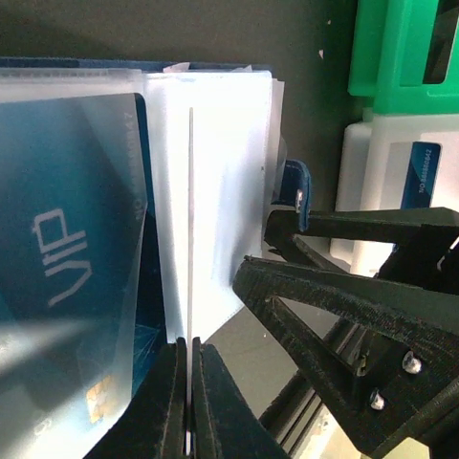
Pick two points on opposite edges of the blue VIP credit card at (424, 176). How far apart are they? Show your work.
Physical size ≈ 1.8 cm
Opposite edges: (406, 173), (435, 178)
Size in the image = √((435 − 406)² + (178 − 173)²) = 29 px
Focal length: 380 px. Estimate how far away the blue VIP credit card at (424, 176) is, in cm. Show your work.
Depth = focal length × physical size ÷ size in the image = 380 × 1.8 ÷ 29 = 23.6 cm
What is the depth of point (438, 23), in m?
0.202
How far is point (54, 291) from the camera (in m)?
0.079
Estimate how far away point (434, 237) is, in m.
0.153
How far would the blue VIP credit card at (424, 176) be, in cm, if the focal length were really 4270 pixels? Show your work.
Depth = focal length × physical size ÷ size in the image = 4270 × 1.8 ÷ 29 = 265.0 cm
